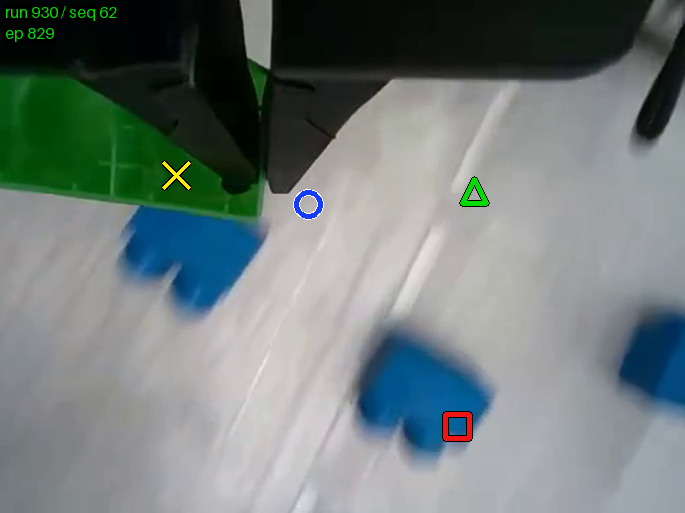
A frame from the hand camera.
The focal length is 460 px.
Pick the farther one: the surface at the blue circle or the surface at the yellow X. The surface at the blue circle
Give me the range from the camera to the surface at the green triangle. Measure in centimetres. 28 cm
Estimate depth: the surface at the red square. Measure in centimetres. 26 cm
